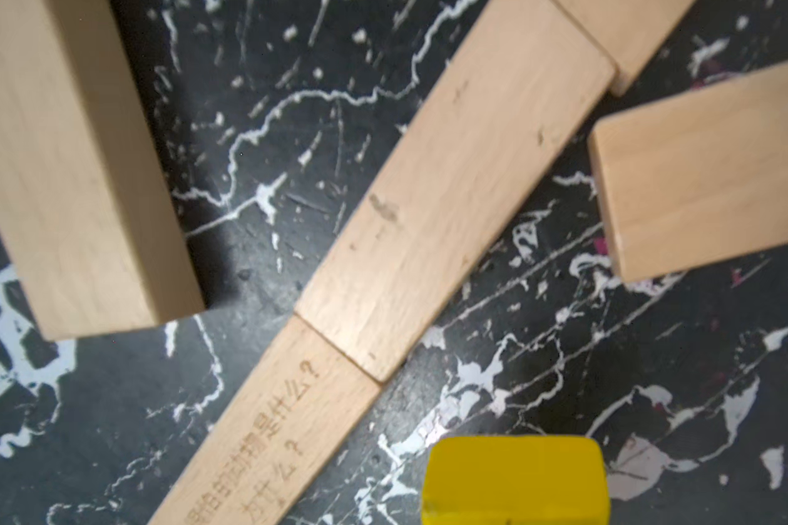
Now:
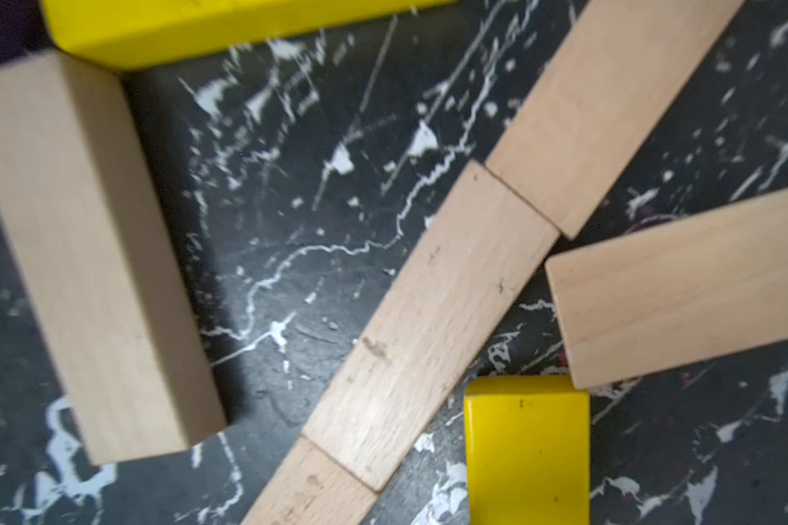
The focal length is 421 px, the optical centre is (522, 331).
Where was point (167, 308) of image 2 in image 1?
[130, 154]
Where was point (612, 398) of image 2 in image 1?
[651, 295]
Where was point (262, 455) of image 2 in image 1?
[246, 344]
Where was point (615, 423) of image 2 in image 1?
[651, 324]
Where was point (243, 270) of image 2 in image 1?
[223, 118]
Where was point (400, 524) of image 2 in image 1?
[403, 429]
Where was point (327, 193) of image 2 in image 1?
[327, 22]
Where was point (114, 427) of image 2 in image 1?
[68, 293]
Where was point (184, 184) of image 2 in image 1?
[149, 1]
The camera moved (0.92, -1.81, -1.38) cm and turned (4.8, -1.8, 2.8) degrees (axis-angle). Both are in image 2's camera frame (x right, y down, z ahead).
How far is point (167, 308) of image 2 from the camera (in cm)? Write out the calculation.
Match in image 1: (130, 154)
Lens distortion: small, but non-square pixels can throw off triangulation
Depth by eye ≈ 10.9 cm
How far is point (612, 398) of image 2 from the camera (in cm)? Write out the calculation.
Match in image 1: (651, 295)
Lens distortion: small
With the camera's turn undone = (651, 295) rotated by (-4.8, 1.8, -2.8) degrees = (664, 324)
Disparity in y = 324 - 398 = -74 px
Pixels from centre = 324 - 331 = -7 px
Depth = (focal length · move down - pixels from centre · move ahead) / disparity = (421 · (-1.81) - (-7) · (-1.38)) / (-74) = (-762.01 - 9.66) / (-74) = -771.67 / (-74) = 10.4 cm
